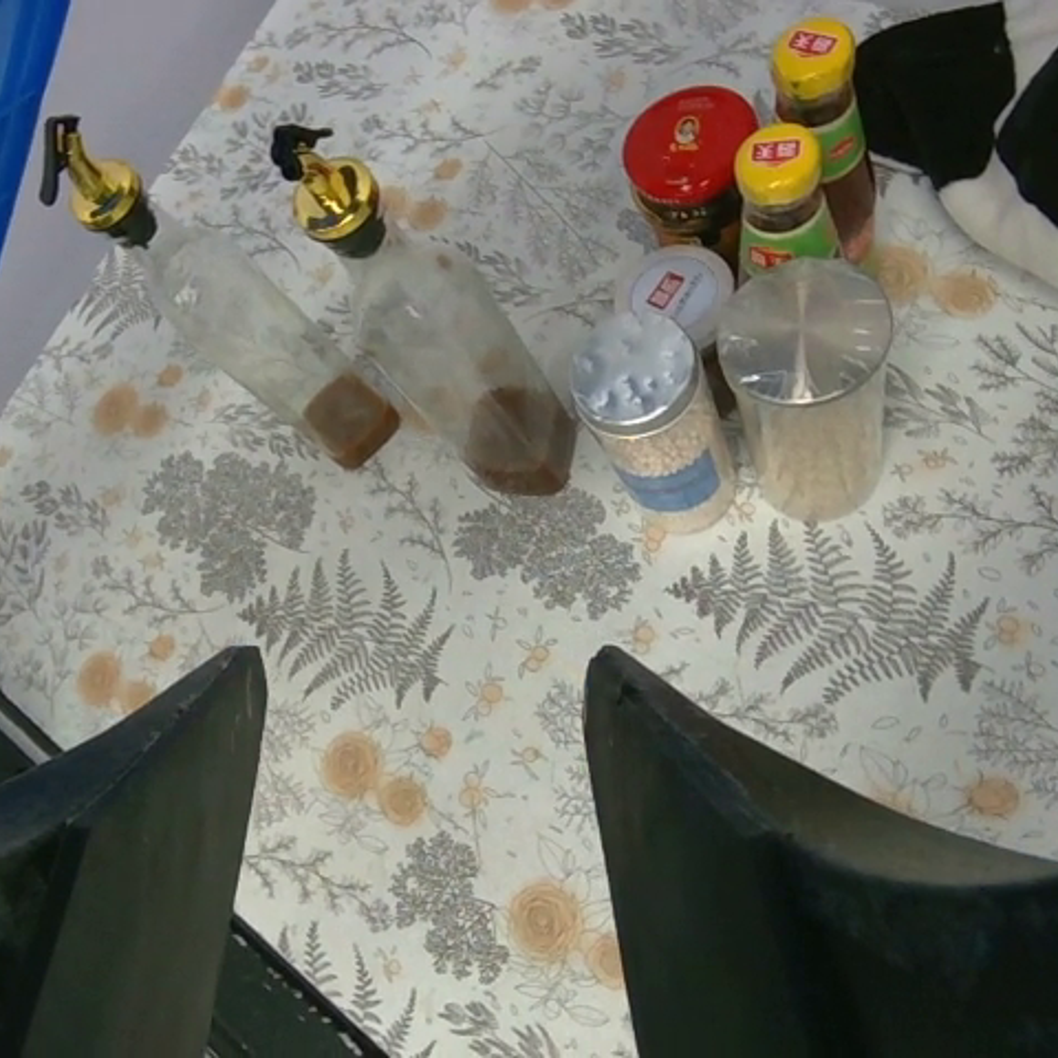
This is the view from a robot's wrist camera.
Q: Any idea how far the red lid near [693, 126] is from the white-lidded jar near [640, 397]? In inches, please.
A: 6.1 in or so.
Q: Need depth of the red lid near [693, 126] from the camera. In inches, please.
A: The depth is 18.5 in.
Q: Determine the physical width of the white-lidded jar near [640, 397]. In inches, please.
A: Around 2.0 in across.
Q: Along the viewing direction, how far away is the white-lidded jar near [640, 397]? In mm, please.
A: That's 419 mm.
